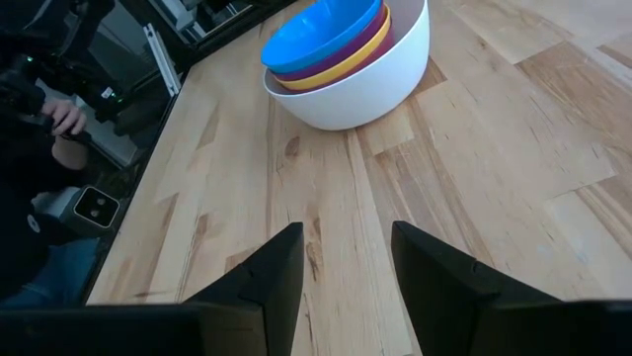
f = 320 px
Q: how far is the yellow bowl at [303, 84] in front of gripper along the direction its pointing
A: 0.173 m
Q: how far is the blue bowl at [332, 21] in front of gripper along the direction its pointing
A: 0.258 m
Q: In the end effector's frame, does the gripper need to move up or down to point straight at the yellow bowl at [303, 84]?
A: up
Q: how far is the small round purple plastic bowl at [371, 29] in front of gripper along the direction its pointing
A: 0.165 m
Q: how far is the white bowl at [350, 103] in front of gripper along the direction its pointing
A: 0.153 m
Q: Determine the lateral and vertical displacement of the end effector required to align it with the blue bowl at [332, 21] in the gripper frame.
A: 0.003 m right, then 0.091 m up
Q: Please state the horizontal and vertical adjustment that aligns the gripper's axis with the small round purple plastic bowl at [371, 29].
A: 0.029 m right, then 0.077 m up
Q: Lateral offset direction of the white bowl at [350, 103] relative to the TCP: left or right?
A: right
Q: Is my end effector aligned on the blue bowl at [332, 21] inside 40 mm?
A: nope
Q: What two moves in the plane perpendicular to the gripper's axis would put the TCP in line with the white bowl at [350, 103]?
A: 0.013 m right, then 0.024 m up
